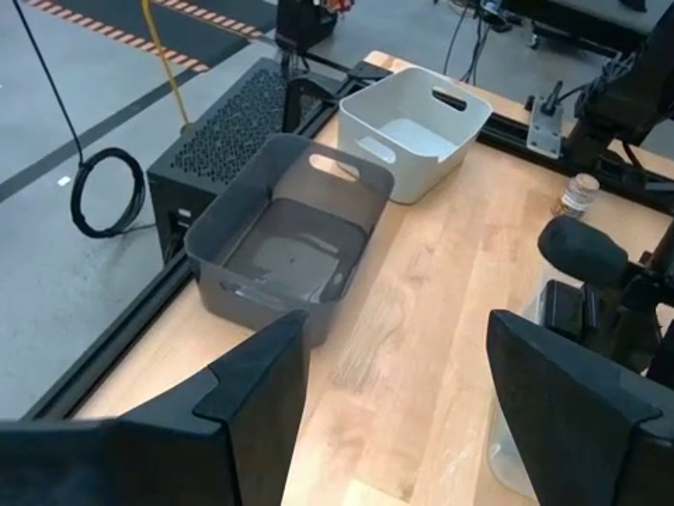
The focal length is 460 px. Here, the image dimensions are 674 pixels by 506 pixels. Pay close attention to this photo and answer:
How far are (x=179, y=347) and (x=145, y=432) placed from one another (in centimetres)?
37.5

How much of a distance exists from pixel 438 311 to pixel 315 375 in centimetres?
14.9

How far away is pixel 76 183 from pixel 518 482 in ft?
4.374

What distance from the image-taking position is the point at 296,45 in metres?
2.639

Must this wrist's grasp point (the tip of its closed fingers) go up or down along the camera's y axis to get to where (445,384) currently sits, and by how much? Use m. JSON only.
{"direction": "down", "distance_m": 0.099}

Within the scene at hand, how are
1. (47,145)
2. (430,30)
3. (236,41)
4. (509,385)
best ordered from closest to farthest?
(509,385) → (47,145) → (236,41) → (430,30)

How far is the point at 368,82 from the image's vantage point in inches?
28.53

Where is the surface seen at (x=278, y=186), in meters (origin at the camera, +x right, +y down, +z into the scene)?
(-0.066, -0.076, 0.524)

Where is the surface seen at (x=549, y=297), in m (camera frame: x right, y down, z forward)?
(0.184, 0.038, 0.384)

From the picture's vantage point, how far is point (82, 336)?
50.49 inches

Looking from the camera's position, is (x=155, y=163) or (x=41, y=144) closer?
(x=155, y=163)

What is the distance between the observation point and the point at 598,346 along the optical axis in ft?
1.200

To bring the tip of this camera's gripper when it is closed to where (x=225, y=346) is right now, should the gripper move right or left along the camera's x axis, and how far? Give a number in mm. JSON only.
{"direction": "left", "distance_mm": 111}

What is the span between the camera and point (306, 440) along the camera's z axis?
0.355m

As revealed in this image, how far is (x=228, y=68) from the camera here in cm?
241.8

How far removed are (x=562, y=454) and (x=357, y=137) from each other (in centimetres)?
49.9

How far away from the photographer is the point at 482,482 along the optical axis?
353 millimetres

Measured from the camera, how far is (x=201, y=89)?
7.357 feet

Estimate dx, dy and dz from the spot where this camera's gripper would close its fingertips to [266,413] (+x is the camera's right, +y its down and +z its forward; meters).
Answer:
(-0.026, 0.005, -0.036)

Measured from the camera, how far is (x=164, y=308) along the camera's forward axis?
0.413 m

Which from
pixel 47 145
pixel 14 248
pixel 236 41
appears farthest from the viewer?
pixel 236 41

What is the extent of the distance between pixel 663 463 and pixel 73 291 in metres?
1.558

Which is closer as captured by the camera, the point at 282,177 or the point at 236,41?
the point at 282,177

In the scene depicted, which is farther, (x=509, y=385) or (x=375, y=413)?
(x=375, y=413)

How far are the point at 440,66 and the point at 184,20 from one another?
1538 millimetres

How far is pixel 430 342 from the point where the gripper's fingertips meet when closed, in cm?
34.3

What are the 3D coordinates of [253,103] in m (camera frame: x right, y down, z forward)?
(-0.210, -0.379, 1.166)
